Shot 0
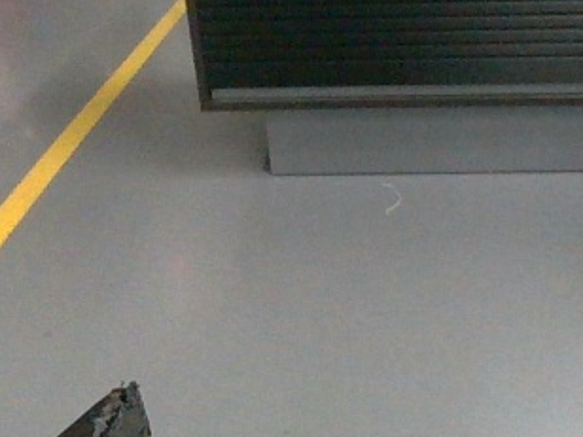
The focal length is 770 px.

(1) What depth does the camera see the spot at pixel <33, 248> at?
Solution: 122.7 centimetres
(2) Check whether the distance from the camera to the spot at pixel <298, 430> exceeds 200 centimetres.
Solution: no
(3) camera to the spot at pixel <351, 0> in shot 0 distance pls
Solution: 115.2 centimetres
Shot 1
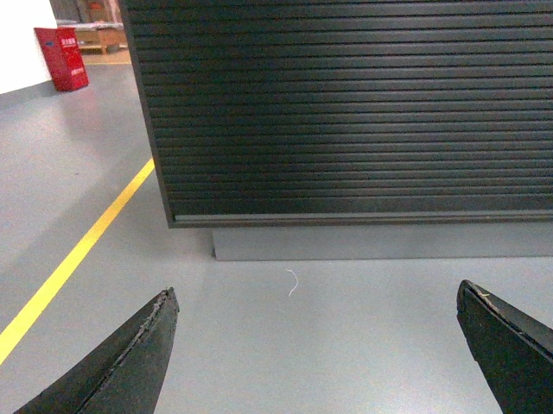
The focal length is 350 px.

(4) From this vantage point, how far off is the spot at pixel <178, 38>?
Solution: 65.8 centimetres
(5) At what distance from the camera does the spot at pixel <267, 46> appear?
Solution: 66.4 centimetres
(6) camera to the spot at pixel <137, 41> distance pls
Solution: 66.3 centimetres
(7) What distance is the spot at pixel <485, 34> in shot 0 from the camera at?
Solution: 114.8 centimetres
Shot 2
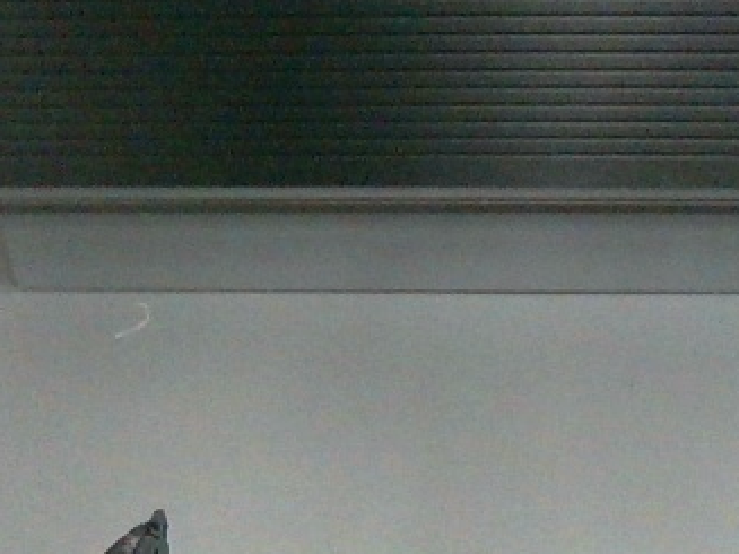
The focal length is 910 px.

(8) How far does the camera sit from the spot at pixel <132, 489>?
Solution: 100.2 centimetres
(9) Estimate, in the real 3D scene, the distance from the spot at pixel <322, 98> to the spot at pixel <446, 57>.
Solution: 16.8 centimetres
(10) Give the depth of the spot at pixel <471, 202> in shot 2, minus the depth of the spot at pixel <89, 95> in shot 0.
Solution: -56.6 centimetres
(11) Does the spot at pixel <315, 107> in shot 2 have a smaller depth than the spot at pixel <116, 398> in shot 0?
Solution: no
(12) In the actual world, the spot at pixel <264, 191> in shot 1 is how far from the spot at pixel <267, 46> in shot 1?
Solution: 31.4 centimetres
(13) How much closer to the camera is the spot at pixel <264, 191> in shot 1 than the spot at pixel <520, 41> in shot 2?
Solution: 30.7 centimetres
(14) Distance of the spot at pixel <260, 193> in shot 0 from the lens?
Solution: 133.0 centimetres
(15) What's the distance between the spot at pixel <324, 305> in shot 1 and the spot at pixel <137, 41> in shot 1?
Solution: 70.2 centimetres
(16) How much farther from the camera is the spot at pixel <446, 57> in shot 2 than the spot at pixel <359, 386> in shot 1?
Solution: 48.4 centimetres
